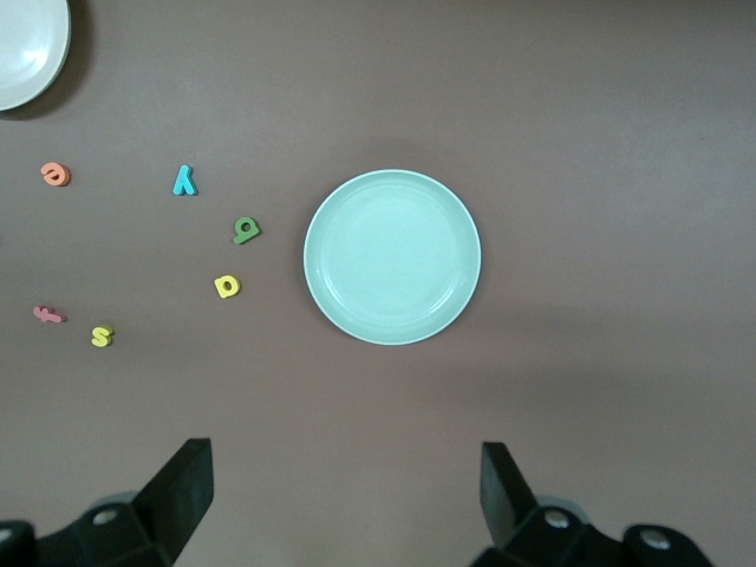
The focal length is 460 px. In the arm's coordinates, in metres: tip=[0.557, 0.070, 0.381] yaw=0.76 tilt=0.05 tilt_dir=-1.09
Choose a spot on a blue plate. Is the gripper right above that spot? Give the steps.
Blue plate: at (392, 242)
Going straight down, the gripper lands at: (372, 285)
Error right in the picture ≈ 0.024 m
Error up in the picture ≈ 0.049 m
Picture right, in the arm's axes = (cos(yaw), sin(yaw)) = (cos(0.76), sin(0.76)) = (0.725, 0.689)
Picture up, in the arm's axes = (-sin(yaw), cos(yaw)) = (-0.689, 0.725)
Move = error right · picture right + error up · picture up = 0.024 · (0.725, 0.689) + 0.049 · (-0.689, 0.725) = (-0.016, 0.052) m
Goal = tip + move = (0.557, 0.070) + (-0.016, 0.052) = (0.541, 0.122) m
Length of the move = √((-0.016)² + 0.052²) = 0.054 m
Lined up (within 0.02 m)? 0.054 ≥ 0.02, so no
